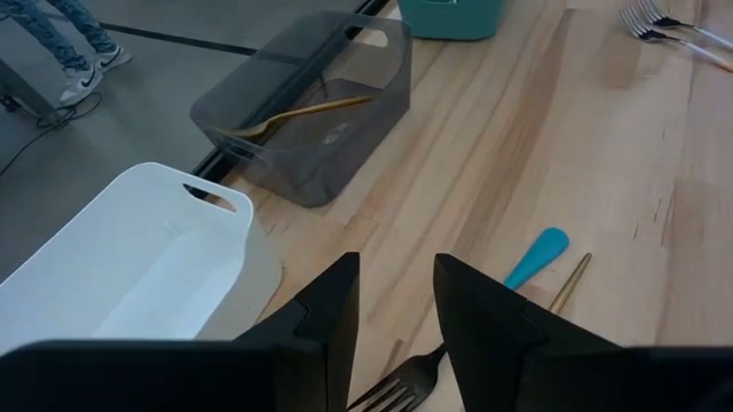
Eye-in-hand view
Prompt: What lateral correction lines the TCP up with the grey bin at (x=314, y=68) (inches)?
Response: 3.1 inches to the left

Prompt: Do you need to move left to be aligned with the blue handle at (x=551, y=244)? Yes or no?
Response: no

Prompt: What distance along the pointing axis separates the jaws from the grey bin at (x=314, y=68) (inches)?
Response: 15.3 inches

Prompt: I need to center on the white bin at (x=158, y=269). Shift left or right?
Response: left

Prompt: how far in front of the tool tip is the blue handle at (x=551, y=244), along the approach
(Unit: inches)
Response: 6.2 inches

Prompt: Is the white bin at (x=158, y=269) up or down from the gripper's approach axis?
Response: down

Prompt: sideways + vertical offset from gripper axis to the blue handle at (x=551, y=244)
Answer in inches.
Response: 5.0 inches to the right, 2.5 inches down

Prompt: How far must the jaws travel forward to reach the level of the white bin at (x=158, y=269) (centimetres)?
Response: 19.1 centimetres

